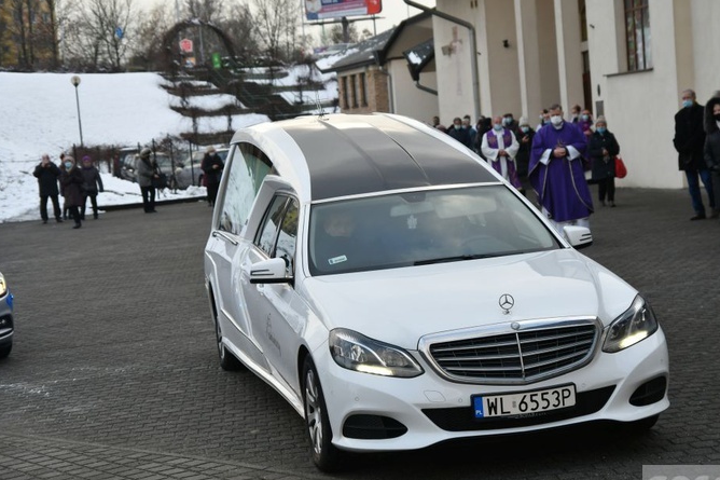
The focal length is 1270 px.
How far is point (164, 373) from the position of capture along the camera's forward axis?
1017 cm

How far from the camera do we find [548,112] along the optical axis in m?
17.4

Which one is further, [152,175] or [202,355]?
[152,175]

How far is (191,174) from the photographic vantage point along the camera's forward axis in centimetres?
5051

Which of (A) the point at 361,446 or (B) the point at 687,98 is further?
(B) the point at 687,98

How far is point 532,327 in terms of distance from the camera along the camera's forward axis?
608 centimetres

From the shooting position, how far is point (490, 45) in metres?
37.6

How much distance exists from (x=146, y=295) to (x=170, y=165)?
35982mm

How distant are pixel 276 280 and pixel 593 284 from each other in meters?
1.76

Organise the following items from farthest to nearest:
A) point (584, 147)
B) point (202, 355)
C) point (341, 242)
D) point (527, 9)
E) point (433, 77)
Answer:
point (433, 77) > point (527, 9) > point (584, 147) > point (202, 355) > point (341, 242)

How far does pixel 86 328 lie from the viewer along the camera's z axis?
13.4m

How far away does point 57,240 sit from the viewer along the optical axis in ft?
94.3

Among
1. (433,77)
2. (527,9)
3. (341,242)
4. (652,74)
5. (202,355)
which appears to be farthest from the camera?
(433,77)

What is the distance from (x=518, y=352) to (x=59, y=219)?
1247 inches

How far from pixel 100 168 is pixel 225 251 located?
51.7m

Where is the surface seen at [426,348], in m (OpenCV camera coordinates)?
(0.31, 0.52, 6.03)

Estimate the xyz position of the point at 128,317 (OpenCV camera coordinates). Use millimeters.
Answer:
(-2544, 854, 14014)

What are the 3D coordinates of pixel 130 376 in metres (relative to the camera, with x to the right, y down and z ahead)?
(-1.83, 1.09, 10.16)

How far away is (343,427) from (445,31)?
121 ft

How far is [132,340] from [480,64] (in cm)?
2764

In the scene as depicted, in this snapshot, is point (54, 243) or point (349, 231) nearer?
point (349, 231)

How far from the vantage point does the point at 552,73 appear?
3713 centimetres

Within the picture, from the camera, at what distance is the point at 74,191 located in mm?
33083
